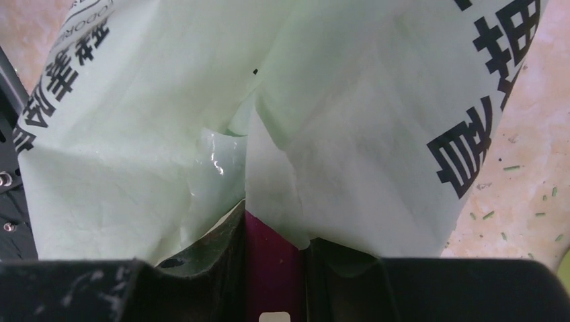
From the lens, the spot at (x=547, y=166) is about 202 mm away.
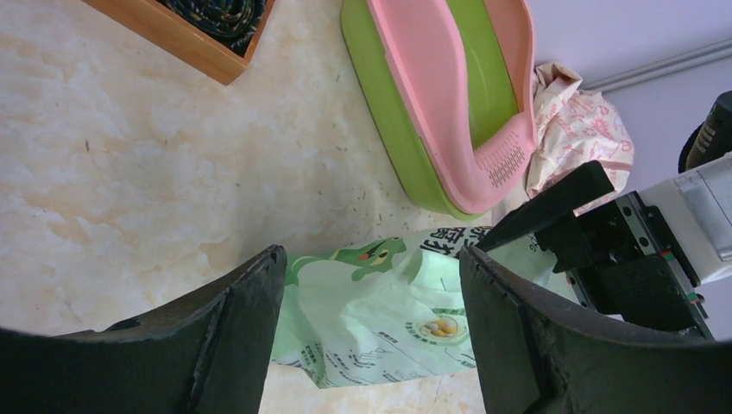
From the lens, the spot at (x=637, y=147) is about 856 mm away.
